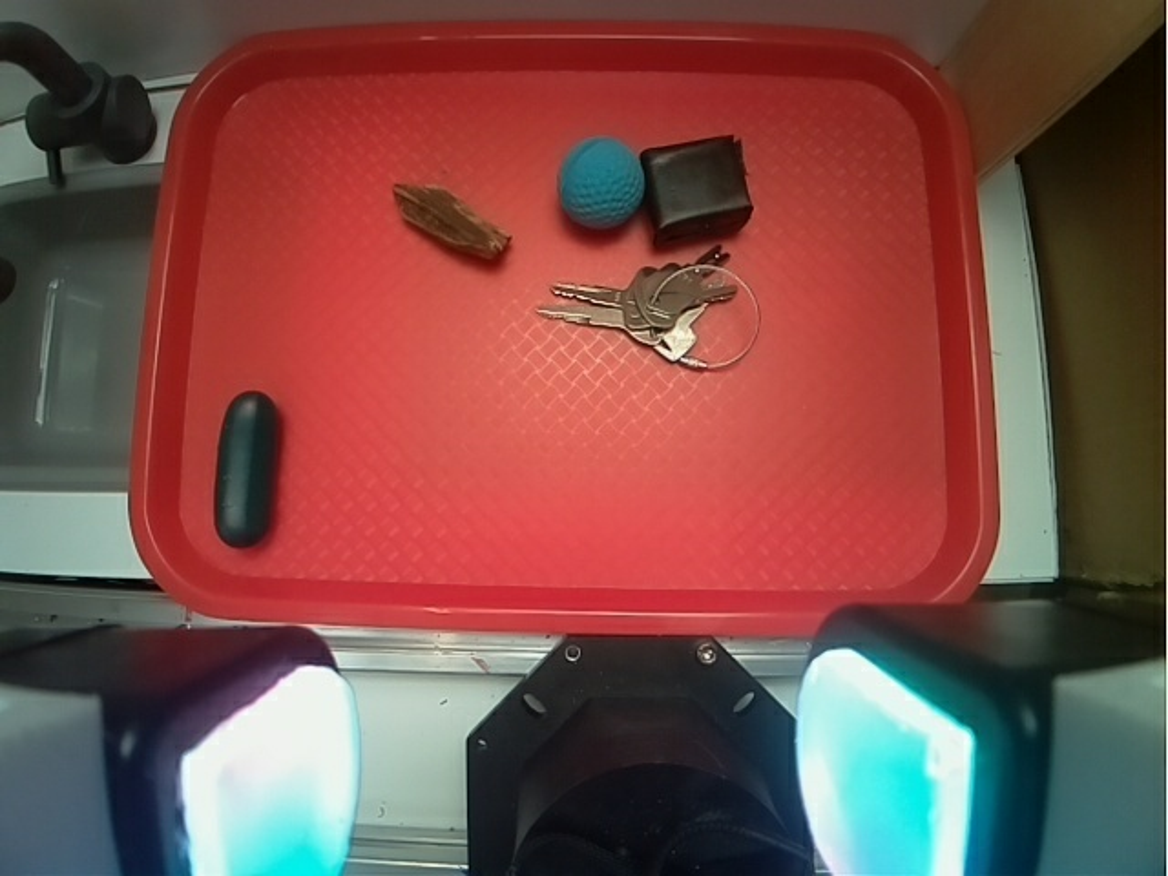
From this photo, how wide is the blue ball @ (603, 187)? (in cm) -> 4 centimetres.
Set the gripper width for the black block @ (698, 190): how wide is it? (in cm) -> 5 centimetres.
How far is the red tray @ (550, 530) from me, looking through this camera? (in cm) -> 28 centimetres.
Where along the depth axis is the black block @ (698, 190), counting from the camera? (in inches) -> 11 inches.
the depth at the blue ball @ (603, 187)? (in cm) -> 27 centimetres.
